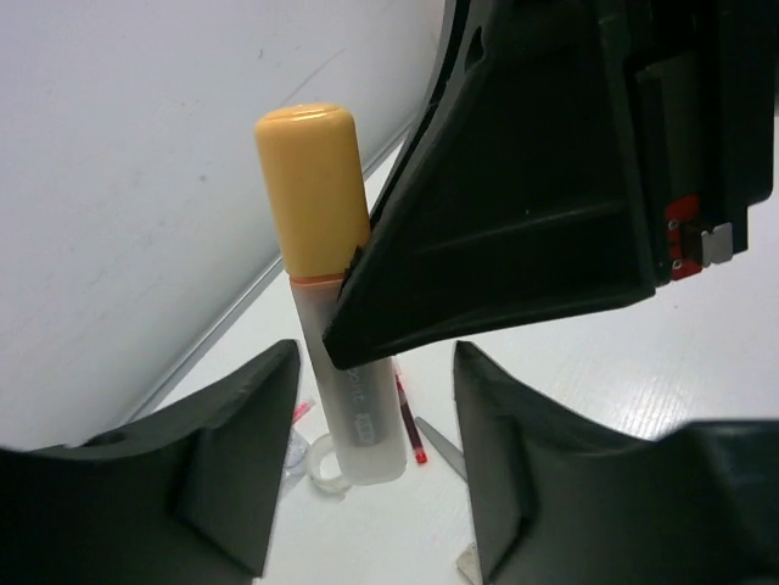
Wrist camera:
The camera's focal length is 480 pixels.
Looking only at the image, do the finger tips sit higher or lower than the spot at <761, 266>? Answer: lower
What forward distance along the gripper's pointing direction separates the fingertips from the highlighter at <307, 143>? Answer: 1 centimetre
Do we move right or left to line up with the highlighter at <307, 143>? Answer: left
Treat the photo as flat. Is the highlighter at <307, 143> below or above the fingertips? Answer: above
